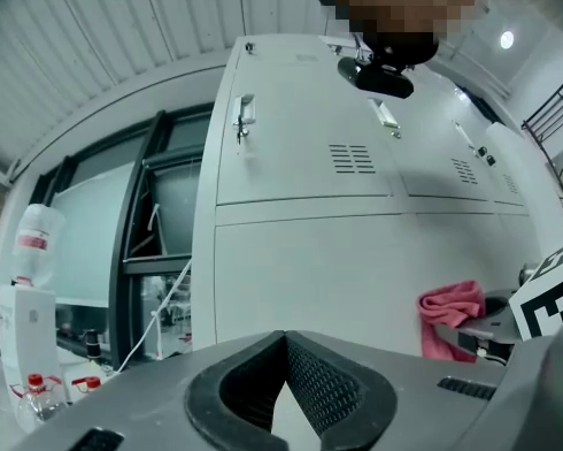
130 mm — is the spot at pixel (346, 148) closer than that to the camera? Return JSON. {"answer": false}
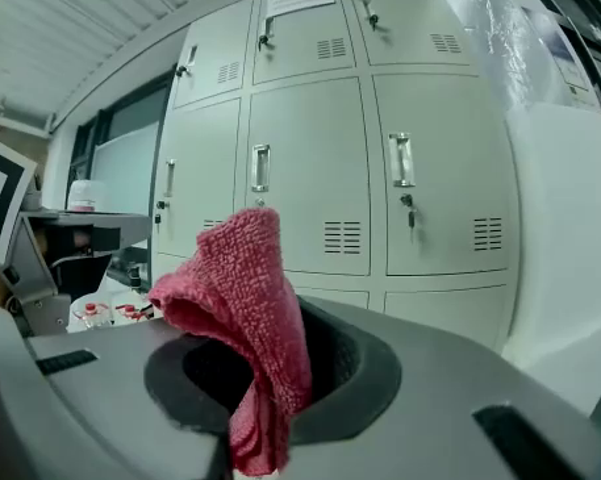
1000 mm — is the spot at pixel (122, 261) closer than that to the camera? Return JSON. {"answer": false}
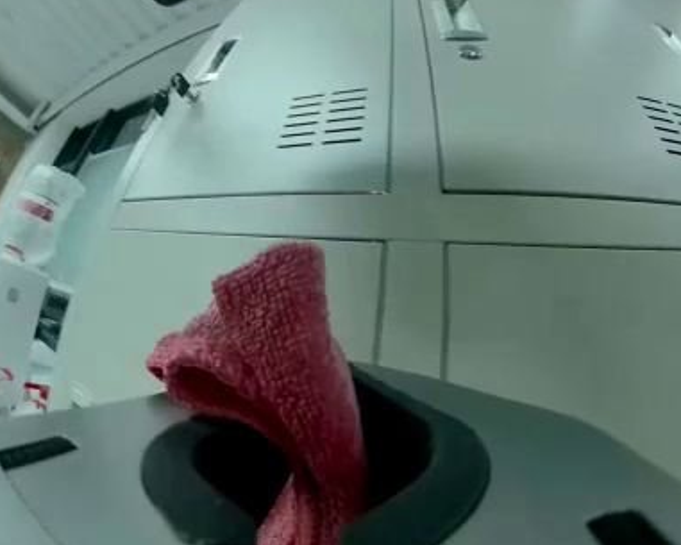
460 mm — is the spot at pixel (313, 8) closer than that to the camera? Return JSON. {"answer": true}
